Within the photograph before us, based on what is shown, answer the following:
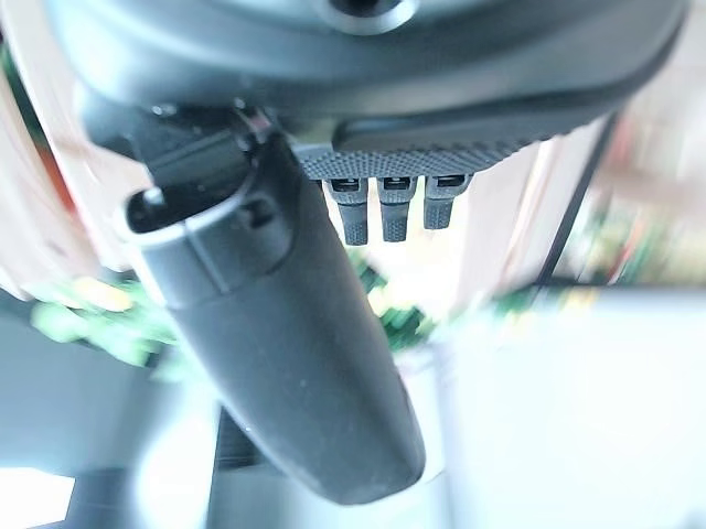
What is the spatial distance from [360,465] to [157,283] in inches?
2.61

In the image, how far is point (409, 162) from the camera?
0.268ft

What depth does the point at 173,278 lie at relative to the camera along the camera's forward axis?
0.055 metres

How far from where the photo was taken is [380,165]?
0.282 ft

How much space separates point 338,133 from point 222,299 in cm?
3.5

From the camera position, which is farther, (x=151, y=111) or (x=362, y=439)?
(x=362, y=439)

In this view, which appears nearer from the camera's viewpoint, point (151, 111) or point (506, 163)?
point (151, 111)

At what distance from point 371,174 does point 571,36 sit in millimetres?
57

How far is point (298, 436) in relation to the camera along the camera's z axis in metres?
0.077

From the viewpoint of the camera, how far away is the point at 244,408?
0.072 meters

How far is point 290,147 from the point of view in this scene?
0.060 meters

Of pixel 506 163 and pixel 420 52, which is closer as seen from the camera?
pixel 420 52

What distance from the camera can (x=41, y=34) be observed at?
205 mm

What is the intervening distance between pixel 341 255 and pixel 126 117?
4.3cm

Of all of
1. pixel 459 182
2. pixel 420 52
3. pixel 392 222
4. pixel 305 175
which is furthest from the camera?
pixel 392 222

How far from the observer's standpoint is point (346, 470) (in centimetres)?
8.6

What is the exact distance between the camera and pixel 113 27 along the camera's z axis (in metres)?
0.039

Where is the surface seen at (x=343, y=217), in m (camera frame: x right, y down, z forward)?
(-0.003, -0.027, 0.159)

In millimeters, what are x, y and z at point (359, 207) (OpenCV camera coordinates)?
(4, -31, 155)

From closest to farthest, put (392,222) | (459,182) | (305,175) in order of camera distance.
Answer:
(305,175), (459,182), (392,222)

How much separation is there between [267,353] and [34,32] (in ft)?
0.919

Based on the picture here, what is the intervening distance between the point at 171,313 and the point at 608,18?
0.078m

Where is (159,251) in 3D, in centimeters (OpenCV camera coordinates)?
(-3.0, -0.3, 5.3)
